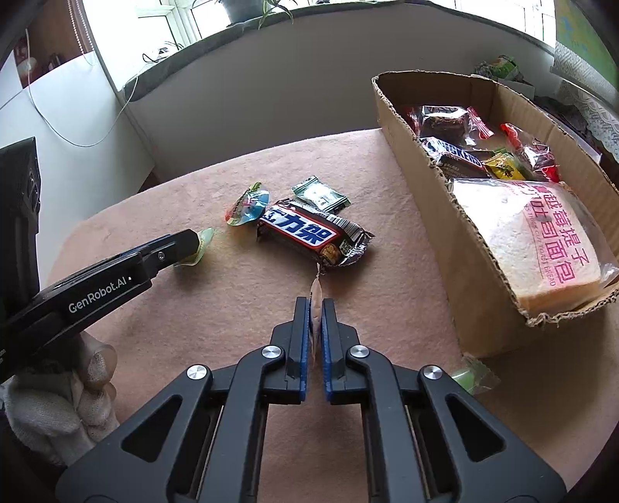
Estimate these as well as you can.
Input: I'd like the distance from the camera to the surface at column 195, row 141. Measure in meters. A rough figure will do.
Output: 0.64
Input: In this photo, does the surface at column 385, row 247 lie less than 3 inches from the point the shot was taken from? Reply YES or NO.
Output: NO
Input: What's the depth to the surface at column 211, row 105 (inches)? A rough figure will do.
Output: 22
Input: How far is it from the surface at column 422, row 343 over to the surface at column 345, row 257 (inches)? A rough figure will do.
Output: 3
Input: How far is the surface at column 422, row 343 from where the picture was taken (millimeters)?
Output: 107
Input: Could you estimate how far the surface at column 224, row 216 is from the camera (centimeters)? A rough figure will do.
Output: 20
